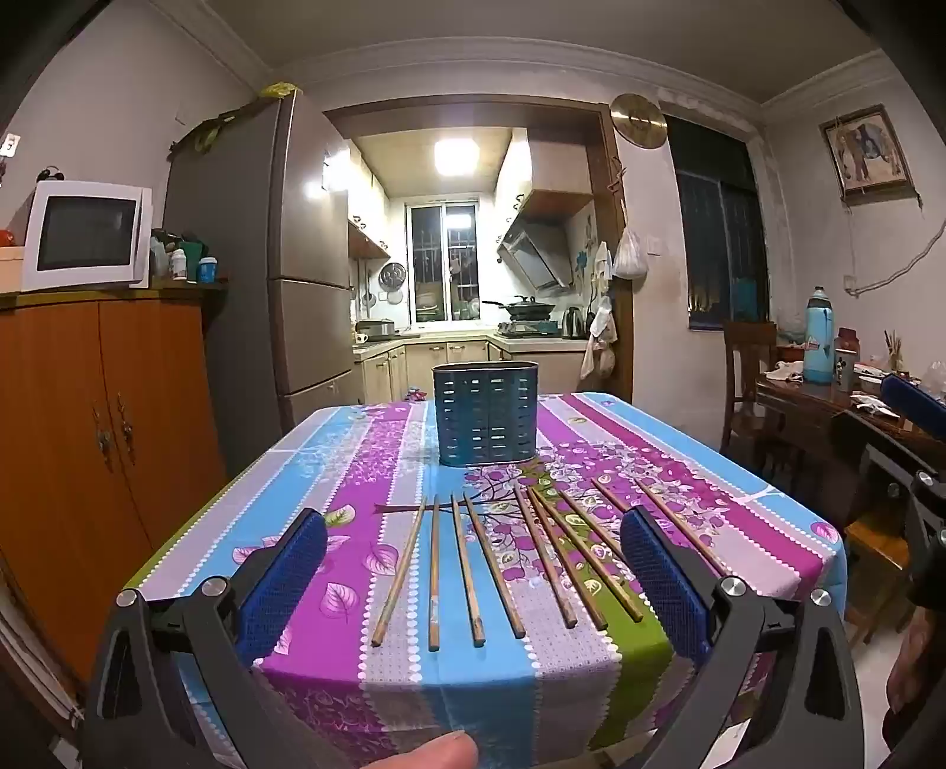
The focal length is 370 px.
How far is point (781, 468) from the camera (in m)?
1.649
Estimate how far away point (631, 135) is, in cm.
139.7
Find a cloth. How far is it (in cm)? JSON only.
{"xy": [550, 695], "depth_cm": 18.0}
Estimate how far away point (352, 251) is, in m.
2.991
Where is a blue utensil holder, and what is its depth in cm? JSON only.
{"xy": [484, 401], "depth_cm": 50.0}
